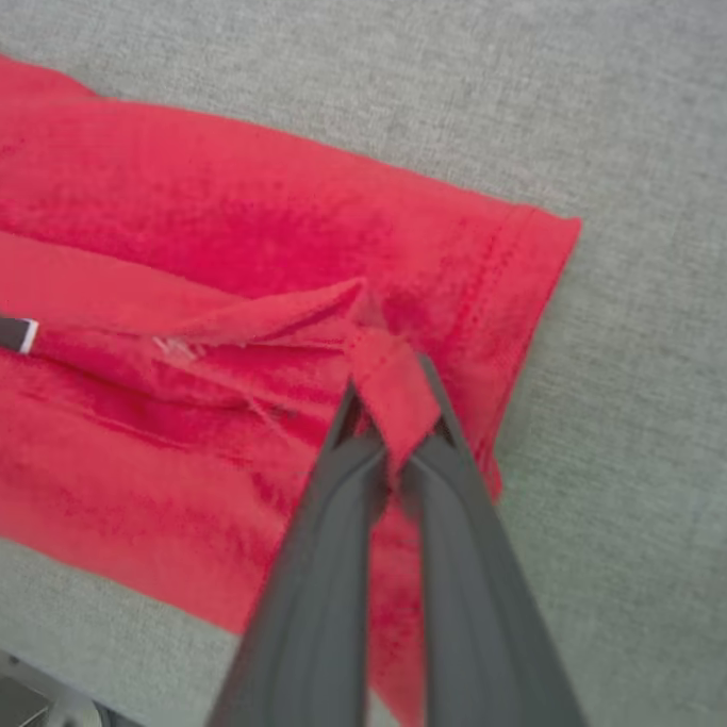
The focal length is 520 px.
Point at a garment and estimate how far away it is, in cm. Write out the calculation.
Pixel: (183, 267)
Opposite edges: (5, 535), (143, 105)
Size in pixels = sqrt((143 - 5)^2 + (535 - 105)^2) = 452 px
Real size ≈ 13.8 cm
Depth = focal length * real size / size in pixels = 520 * 13.8 / 452 = 15.9 cm
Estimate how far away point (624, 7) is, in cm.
14.9
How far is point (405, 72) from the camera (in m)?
0.152
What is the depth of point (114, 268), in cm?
15.6
